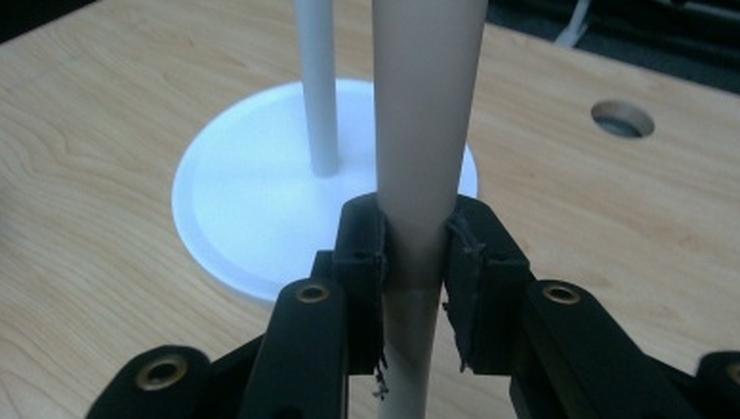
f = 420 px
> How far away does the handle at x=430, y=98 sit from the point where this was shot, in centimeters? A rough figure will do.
Roughly 7 centimeters
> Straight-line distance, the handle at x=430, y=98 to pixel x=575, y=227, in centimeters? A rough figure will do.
Roughly 24 centimeters
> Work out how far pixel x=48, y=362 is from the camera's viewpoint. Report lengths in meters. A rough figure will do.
Roughly 0.22 meters
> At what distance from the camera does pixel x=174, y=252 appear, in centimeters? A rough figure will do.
Roughly 26 centimeters
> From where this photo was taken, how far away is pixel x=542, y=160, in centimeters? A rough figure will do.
Roughly 31 centimeters
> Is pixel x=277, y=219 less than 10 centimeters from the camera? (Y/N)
N
